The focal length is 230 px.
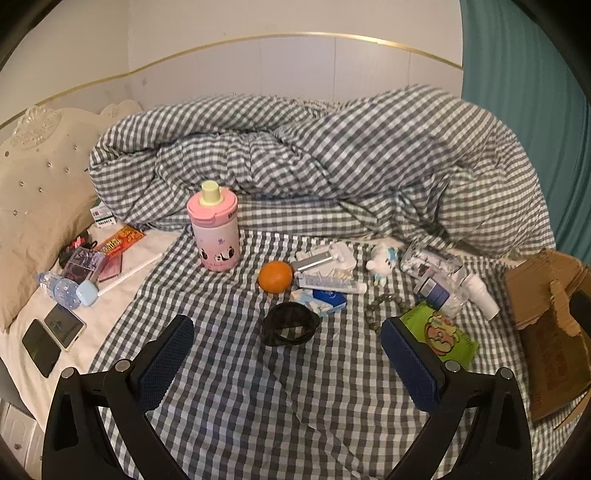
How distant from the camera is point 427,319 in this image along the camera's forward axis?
10.95 inches

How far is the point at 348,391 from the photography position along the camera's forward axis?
241 millimetres

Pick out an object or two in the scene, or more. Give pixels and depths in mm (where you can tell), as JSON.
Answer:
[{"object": "checked sheet", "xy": [229, 388], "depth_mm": 246}, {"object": "blue-white tissue pack", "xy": [325, 301], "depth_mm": 333}, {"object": "pink bottle", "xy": [217, 236], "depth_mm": 359}, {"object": "cardboard box", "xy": [547, 325]}, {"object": "toothpaste tube", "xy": [329, 283], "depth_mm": 346}]

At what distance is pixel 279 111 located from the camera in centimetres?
46.8

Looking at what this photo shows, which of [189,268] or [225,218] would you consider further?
[189,268]

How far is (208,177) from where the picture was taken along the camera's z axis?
437 millimetres

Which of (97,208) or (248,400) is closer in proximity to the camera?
(248,400)

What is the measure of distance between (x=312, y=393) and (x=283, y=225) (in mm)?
312

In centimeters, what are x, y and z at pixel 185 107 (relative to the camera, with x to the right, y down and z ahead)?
(-21.4, -30.6, 37.1)

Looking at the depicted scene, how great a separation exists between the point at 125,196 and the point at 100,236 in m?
0.21

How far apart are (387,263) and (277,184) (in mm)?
240

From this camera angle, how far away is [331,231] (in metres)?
0.45

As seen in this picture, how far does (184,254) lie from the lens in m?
0.43

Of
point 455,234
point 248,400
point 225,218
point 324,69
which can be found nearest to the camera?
point 248,400

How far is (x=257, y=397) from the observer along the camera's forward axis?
9.34 inches

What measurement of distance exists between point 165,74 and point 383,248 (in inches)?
61.58

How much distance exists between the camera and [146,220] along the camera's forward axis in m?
0.46

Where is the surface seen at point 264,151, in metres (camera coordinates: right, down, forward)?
(-0.042, -0.184, 0.387)
